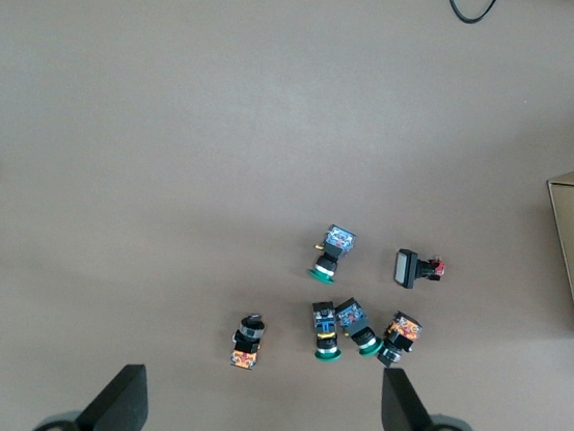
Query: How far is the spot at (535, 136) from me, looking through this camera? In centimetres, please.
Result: 55.3 cm.
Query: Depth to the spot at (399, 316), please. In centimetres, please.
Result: 57.3 cm.
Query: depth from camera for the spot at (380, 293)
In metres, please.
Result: 0.585 m.
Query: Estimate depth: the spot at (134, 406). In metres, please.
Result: 0.137 m.
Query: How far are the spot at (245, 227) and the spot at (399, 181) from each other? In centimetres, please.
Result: 22.8 cm.
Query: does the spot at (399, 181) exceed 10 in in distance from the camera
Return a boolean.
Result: True
